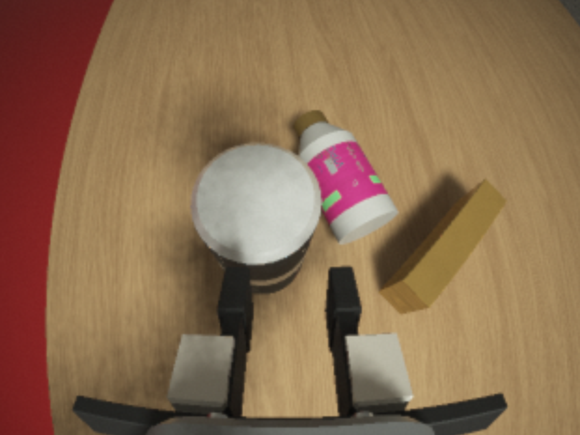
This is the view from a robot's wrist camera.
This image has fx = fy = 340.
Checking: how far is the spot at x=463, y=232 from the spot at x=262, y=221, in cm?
16.0 centimeters
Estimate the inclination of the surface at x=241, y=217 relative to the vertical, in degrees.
90°
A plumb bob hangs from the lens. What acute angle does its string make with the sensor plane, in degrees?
70°
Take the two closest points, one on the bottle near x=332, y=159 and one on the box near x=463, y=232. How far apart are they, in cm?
3.4 centimeters
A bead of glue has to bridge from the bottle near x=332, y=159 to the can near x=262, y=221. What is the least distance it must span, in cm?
2.3 centimeters
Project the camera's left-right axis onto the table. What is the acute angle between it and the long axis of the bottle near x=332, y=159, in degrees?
65°
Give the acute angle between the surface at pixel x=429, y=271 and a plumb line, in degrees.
89°
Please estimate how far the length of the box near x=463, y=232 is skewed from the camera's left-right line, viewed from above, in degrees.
44°
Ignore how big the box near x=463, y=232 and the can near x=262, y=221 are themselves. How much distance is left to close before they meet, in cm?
6.8 centimeters
